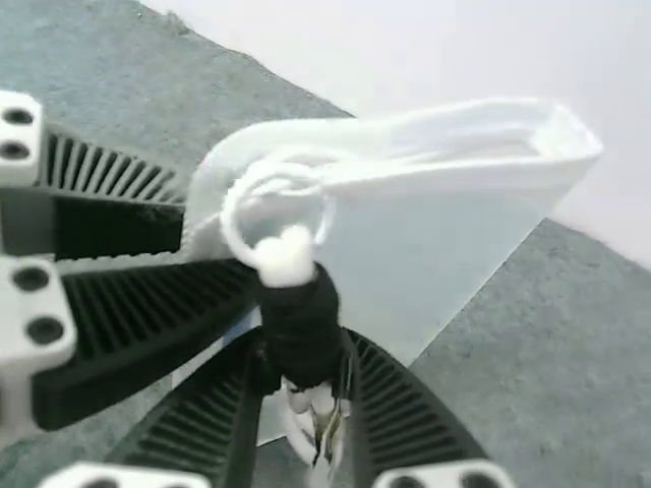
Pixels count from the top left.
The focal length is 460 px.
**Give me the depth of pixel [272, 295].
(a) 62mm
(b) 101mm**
b

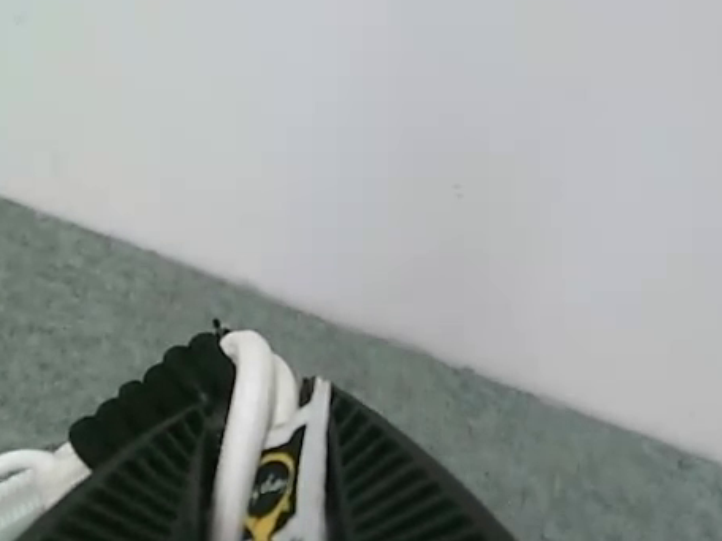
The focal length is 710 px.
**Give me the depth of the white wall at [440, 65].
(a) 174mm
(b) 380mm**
b

